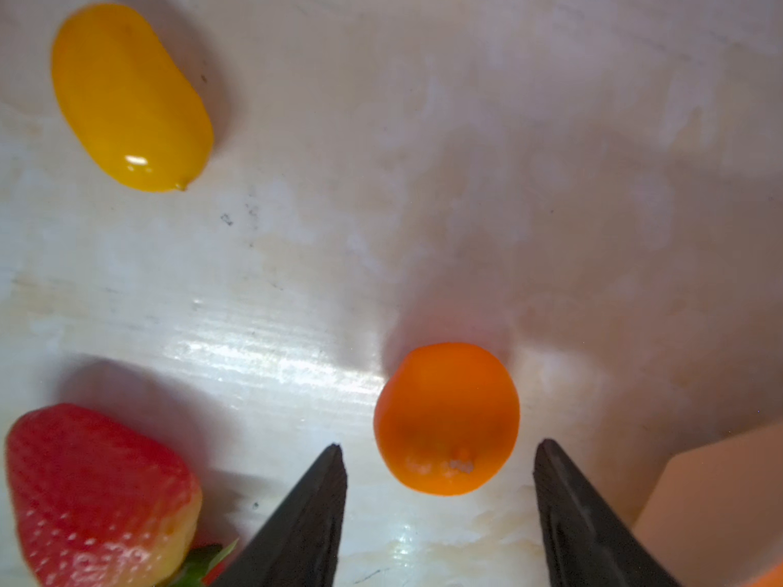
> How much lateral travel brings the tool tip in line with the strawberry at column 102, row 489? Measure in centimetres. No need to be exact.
9 cm to the left
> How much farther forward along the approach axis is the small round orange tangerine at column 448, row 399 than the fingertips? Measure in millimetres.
approximately 9 mm
